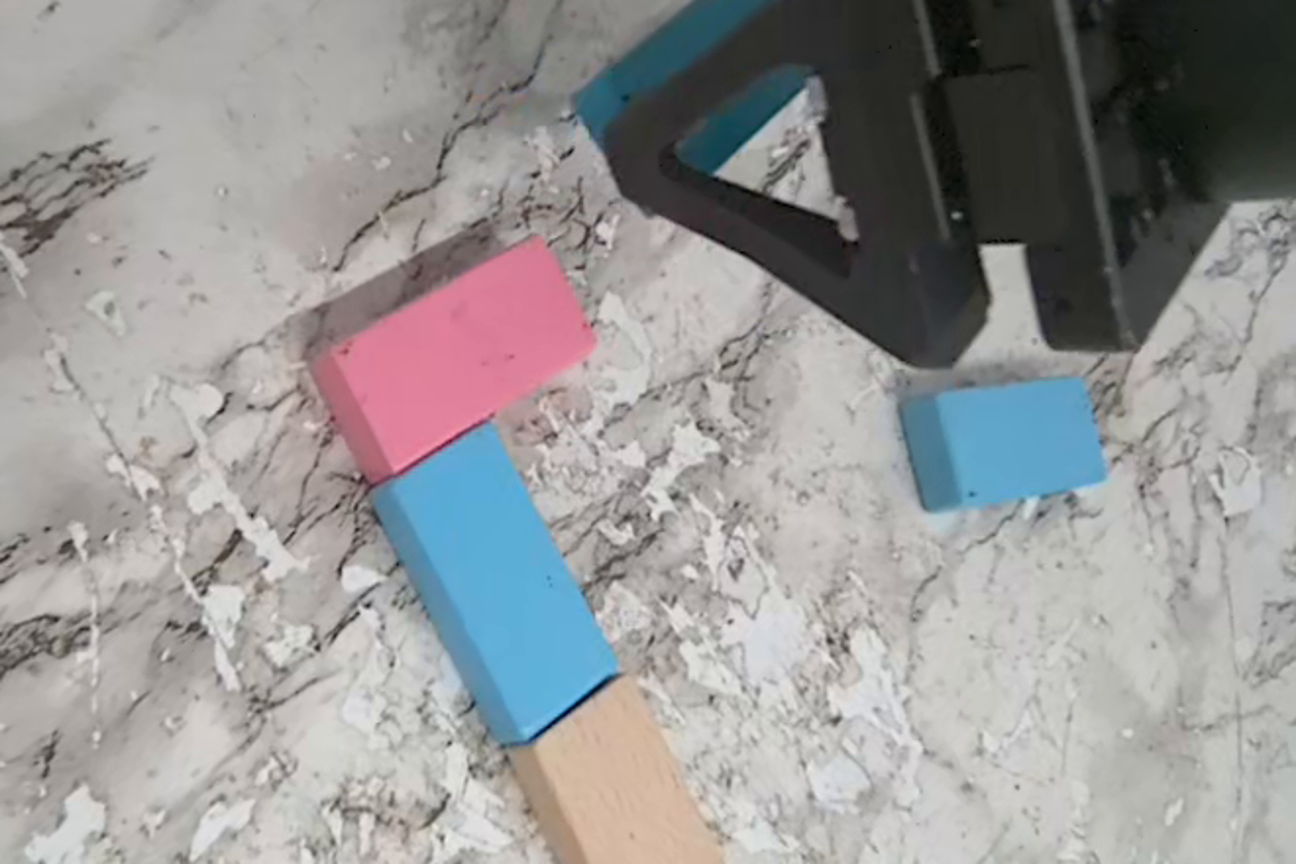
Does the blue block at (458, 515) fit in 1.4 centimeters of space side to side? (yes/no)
No.
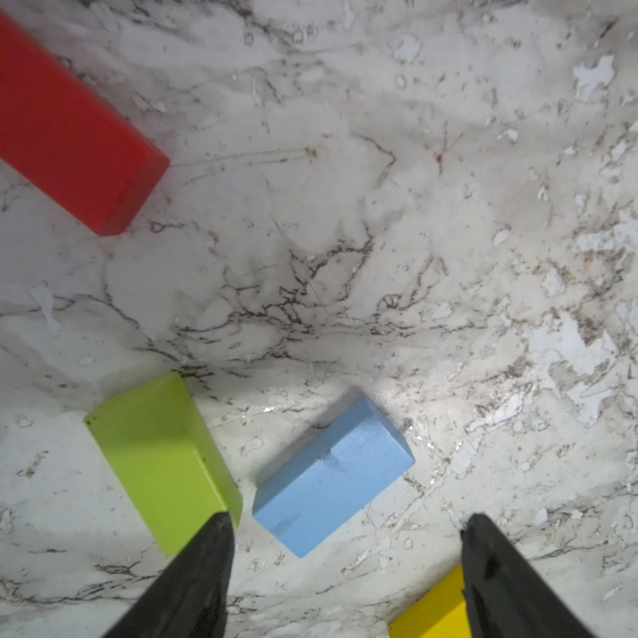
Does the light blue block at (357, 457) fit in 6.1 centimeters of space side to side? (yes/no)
Yes.
